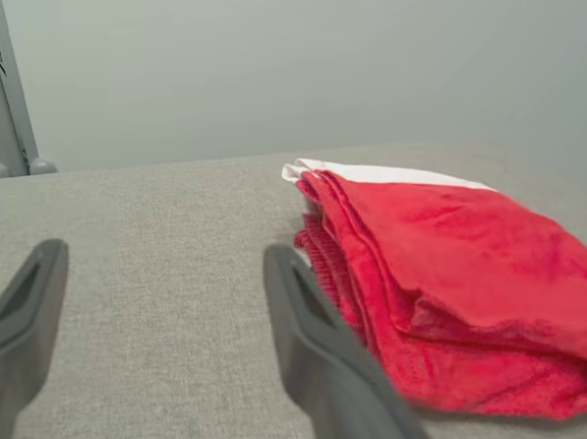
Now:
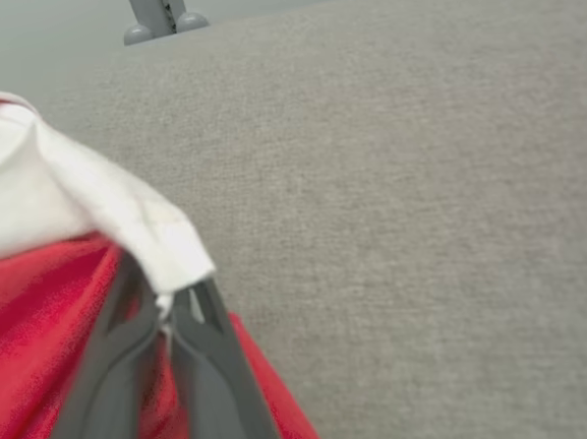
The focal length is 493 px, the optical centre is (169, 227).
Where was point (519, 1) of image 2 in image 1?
[223, 182]
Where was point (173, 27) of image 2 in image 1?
[27, 167]
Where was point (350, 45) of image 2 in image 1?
[127, 197]
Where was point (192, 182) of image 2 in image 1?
[14, 270]
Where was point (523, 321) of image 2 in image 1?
[170, 337]
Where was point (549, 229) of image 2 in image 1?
[195, 296]
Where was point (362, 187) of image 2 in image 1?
[111, 275]
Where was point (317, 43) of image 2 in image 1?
[109, 193]
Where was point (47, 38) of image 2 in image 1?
out of view
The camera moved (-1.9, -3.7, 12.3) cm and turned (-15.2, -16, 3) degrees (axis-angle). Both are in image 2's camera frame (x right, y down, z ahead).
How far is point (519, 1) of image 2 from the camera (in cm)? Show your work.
Same point in image 1: (223, 182)
Lens distortion: too large to triangulate
Estimated depth ≈ 22.2 cm
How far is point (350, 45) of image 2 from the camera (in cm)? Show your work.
Same point in image 1: (127, 197)
Lens distortion: small
Corrected for the turn = (127, 197) rotated by (15.2, 16, -3) degrees = (263, 57)
Disparity in x = 263 − 350 = -87 px
Pixels from centre = 263 − 169 = 94 px
Depth = (focal length × move right − pixels from centre × move ahead) / disparity = (493 × (-1.9) − 94 × 12.3) / (-87) = (-936.7 − 1156.2) / (-87) = -2092.9 / (-87) = 24.1 cm
